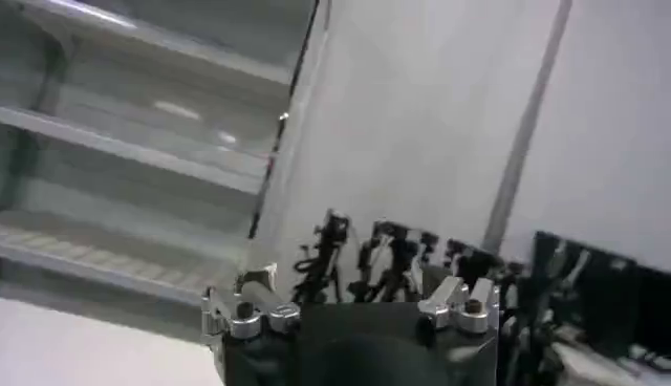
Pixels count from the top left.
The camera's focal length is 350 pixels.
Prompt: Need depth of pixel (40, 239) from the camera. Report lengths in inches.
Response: ~42.5 inches

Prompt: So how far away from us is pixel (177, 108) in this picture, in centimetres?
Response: ~136.8 centimetres

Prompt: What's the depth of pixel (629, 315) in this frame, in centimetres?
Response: ~118.6 centimetres

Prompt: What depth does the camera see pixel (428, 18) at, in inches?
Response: ~63.4 inches

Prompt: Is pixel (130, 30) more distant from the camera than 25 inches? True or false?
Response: True

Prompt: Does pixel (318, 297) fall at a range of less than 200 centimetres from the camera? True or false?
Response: True

